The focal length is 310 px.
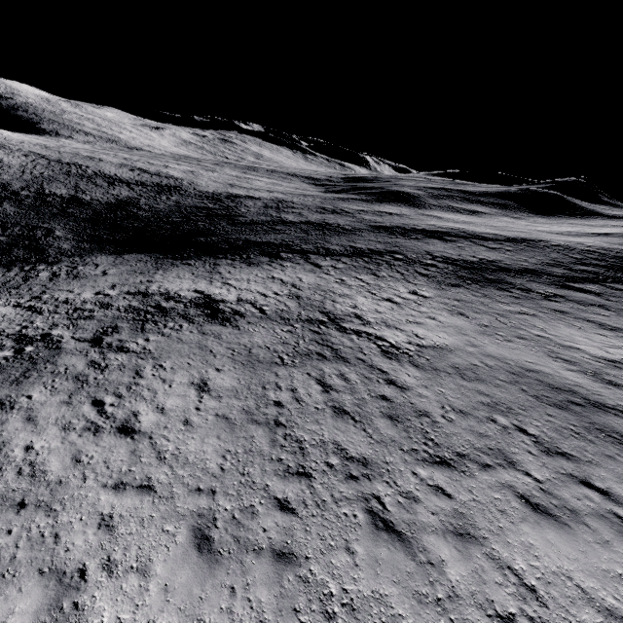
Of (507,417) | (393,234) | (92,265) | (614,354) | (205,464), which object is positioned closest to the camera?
(205,464)

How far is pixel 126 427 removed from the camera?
1026 cm

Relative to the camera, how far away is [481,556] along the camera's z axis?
686 centimetres

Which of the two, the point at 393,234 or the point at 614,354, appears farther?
the point at 393,234

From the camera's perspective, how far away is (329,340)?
55.3 feet

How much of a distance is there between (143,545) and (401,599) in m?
5.48

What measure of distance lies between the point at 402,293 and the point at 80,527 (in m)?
22.5

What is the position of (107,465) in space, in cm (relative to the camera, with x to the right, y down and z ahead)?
(-574, 435, 877)

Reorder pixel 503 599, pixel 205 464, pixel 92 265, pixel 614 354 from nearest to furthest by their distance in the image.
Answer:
pixel 503 599 → pixel 205 464 → pixel 614 354 → pixel 92 265

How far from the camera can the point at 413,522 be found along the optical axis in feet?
24.7

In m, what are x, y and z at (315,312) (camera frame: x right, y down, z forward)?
(0.29, 0.10, 20.52)

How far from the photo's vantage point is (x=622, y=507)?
816 centimetres

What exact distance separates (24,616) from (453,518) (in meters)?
8.86

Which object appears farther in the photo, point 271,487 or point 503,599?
point 271,487

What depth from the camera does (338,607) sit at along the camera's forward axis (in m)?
5.88

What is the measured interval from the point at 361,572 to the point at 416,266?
2935 cm

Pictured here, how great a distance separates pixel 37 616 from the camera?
557 cm

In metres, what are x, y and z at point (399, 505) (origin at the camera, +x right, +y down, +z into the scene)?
(2.24, 4.94, 7.93)

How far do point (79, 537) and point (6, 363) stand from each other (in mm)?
11904

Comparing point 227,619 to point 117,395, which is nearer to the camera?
point 227,619

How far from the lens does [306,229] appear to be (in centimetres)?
4866

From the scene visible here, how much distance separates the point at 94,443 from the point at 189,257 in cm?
3019

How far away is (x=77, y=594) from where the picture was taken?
5906 mm
